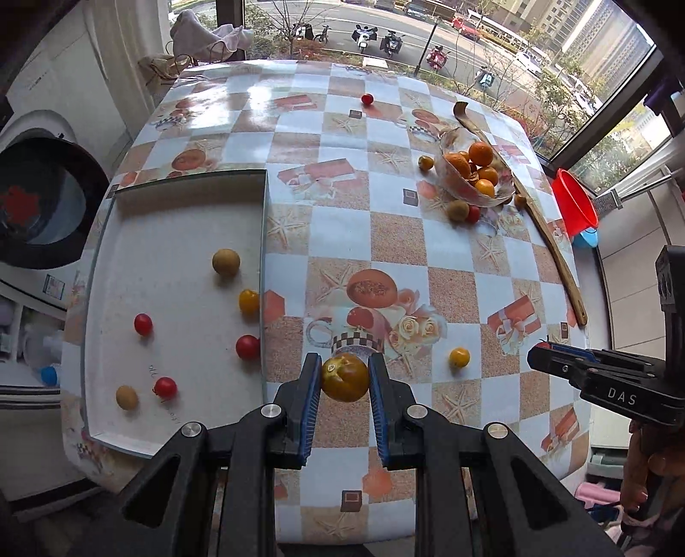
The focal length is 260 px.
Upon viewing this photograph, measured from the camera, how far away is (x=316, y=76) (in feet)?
1.213

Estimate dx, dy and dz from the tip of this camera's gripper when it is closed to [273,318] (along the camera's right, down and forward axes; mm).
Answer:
(-69, -10, 118)

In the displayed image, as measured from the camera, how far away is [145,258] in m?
0.237

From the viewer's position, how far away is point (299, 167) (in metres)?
0.304

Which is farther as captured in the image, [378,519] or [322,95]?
[322,95]

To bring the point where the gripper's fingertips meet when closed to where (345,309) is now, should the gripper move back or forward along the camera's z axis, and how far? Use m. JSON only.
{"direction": "forward", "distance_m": 0.131}

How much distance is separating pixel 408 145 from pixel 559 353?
13.46 inches

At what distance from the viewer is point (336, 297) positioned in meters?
0.264

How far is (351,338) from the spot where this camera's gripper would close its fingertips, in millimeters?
125

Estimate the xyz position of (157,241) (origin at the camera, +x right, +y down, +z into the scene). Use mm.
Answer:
(-216, -60, 245)

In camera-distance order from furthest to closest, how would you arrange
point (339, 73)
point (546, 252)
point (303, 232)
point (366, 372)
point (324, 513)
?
point (339, 73), point (546, 252), point (303, 232), point (324, 513), point (366, 372)

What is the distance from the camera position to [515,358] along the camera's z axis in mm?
277

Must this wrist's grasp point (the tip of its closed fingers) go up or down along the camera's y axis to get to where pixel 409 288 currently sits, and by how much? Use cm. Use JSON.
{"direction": "up", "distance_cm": 4.0}

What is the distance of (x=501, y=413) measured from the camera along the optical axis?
0.253m

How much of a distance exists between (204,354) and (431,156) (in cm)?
39.7

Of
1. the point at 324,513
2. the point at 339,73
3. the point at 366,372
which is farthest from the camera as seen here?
the point at 339,73

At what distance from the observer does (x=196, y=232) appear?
0.839ft

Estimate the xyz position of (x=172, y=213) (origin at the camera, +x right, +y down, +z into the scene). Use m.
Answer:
(-0.207, -0.096, 0.258)

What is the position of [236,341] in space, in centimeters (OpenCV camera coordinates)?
(-10.2, 4.6, 23.2)

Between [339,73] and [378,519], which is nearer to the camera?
[378,519]

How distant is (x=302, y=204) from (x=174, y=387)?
237mm

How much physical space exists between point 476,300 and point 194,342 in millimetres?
313

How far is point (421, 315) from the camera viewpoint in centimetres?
27.3

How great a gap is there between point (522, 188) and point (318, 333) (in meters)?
0.414

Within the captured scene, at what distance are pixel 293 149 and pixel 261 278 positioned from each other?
19.8 cm

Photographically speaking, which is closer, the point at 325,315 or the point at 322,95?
the point at 325,315

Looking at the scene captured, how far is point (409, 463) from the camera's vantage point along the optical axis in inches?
2.56
